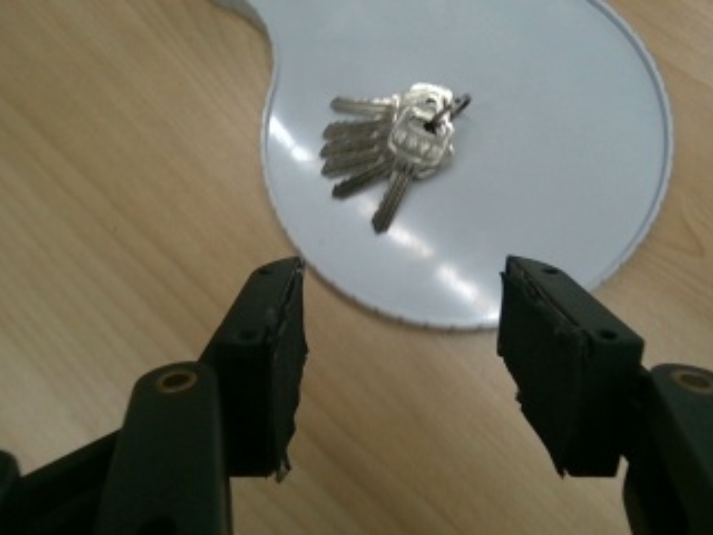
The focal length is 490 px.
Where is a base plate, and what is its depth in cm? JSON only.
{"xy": [562, 146], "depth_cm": 20.0}
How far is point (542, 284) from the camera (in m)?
0.09
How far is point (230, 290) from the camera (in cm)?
21.0
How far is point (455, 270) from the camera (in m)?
0.19
